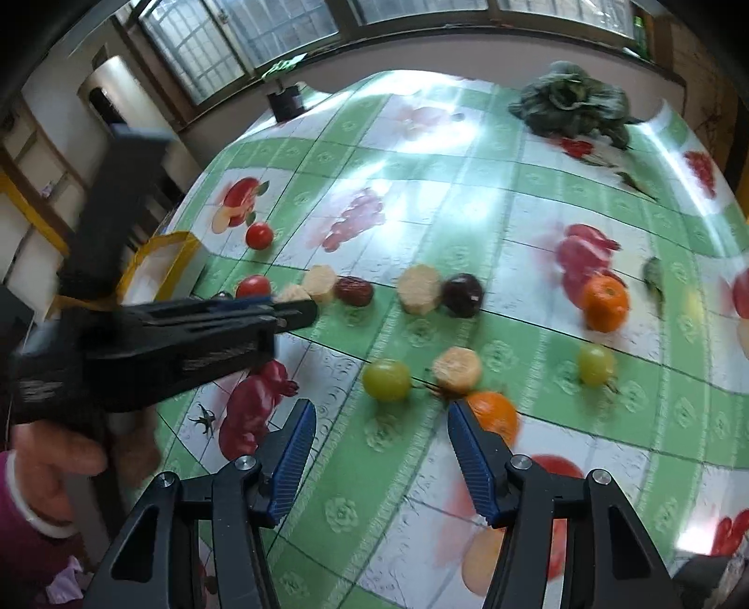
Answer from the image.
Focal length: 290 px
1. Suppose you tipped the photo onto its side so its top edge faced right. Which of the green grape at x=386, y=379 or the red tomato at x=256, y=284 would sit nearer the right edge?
the red tomato
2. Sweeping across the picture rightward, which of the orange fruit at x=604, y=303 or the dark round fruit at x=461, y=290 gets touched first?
the dark round fruit
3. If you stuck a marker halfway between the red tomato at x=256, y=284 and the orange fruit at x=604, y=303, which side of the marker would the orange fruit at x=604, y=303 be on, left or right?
right
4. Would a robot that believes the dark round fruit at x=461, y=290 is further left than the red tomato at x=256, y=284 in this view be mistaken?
yes
